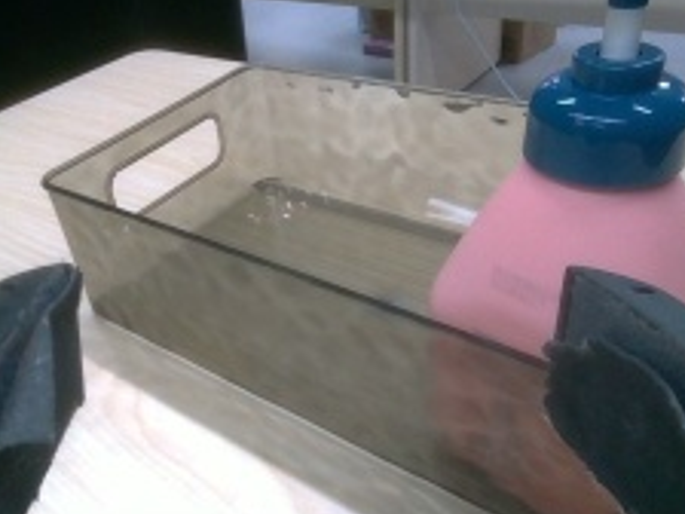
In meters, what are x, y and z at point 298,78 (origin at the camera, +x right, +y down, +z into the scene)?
(-0.025, -0.099, 0.368)

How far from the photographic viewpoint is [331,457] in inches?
9.85

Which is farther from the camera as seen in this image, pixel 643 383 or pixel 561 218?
pixel 561 218

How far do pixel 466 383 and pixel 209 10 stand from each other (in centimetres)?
133.9

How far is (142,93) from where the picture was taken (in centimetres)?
57.4

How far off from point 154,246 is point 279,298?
6.2cm

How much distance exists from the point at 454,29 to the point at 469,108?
1682mm

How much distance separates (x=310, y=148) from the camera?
39.2cm

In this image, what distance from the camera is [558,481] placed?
204 millimetres

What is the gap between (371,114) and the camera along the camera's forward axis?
1.179 ft

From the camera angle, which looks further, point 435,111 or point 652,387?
point 435,111

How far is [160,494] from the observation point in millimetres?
239

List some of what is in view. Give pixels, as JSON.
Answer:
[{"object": "clear tray", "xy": [218, 249]}]

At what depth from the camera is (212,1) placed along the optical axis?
1.36 metres

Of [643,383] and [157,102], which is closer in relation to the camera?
[643,383]

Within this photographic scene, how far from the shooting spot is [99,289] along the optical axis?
30.8cm

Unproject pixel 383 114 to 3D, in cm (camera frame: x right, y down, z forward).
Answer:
(2.1, -7.5, 35.6)

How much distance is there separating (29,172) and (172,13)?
1.06 meters
